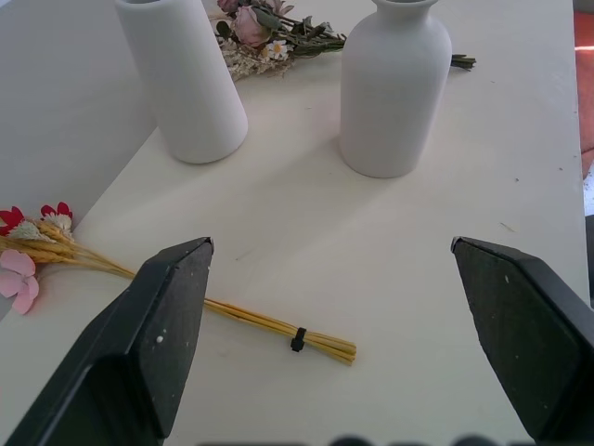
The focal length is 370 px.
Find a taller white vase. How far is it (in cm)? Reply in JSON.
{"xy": [396, 55], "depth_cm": 22.4}
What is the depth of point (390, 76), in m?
0.232
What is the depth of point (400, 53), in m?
0.223
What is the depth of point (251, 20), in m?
0.352
